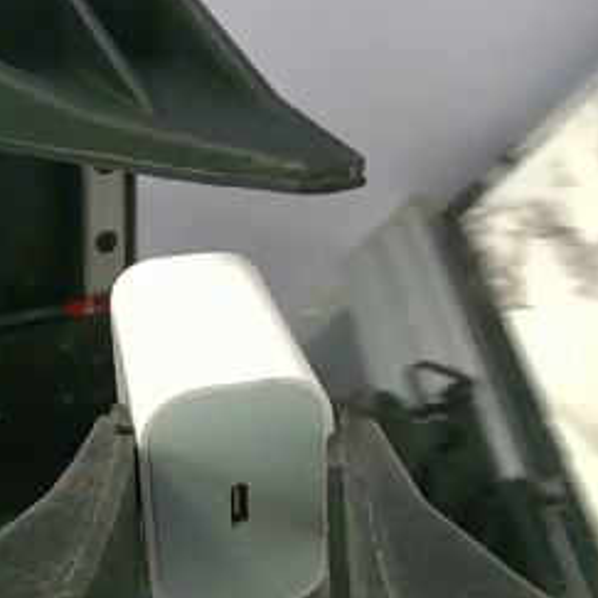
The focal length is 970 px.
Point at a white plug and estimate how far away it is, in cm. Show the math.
Pixel: (222, 392)
Edges: (138, 447), (329, 415)
Apparent size = √((329 − 138)² + (447 − 415)²) = 194 px
Physical size ≈ 2.6 cm
Distance = focal length × physical size ÷ apparent size = 970 × 2.6 ÷ 194 = 13.0 cm
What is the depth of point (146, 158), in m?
0.16
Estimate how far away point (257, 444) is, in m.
0.13
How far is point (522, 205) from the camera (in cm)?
69.0
